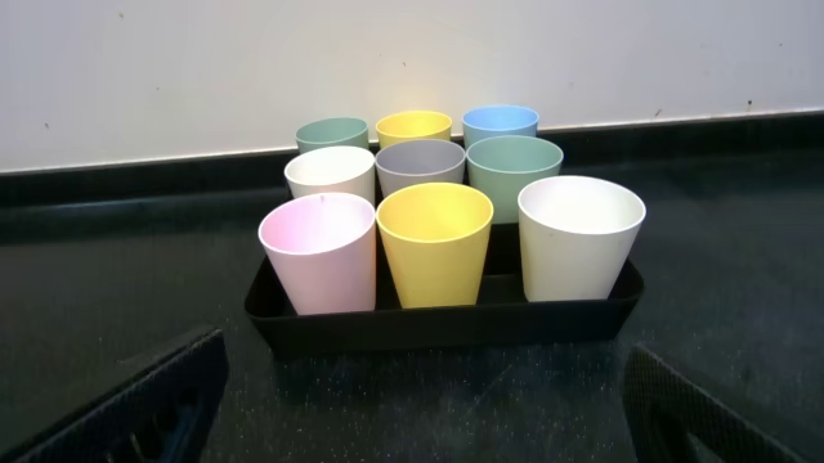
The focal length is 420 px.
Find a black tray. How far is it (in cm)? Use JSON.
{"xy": [438, 327], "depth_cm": 28.1}
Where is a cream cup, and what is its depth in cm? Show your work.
Location: (580, 234)
Edges: (521, 240), (636, 235)
Size in the image = sqrt((636 - 521)^2 + (240 - 235)^2) = 115 px
Physical size: about 7.1 cm
Distance from the camera = focal length * physical size / size in the image = 420 * 7.1 / 115 = 25.9 cm
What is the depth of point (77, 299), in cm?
36.5
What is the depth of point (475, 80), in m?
0.476
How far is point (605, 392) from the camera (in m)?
0.260
